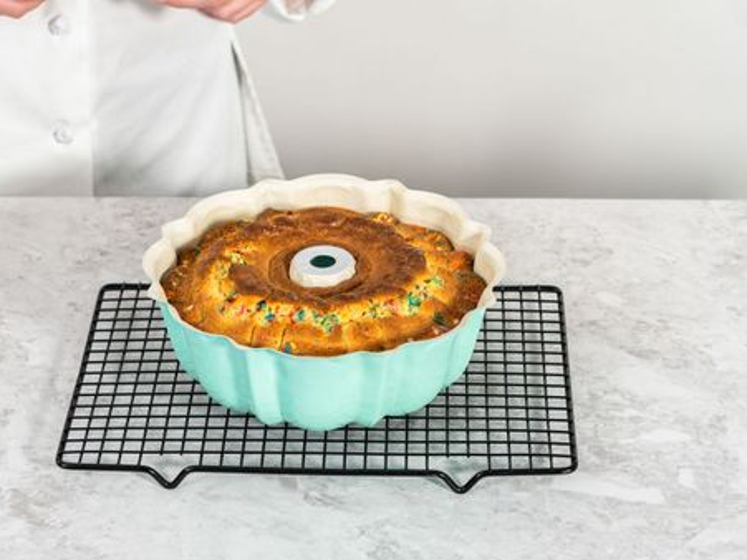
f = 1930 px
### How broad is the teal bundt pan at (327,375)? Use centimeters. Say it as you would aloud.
Twenty-four centimetres

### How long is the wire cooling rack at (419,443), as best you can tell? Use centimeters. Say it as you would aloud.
Thirty-seven centimetres

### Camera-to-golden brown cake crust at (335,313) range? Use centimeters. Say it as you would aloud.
One hundred thirty-nine centimetres

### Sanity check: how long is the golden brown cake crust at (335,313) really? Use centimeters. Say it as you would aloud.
Twenty-four centimetres

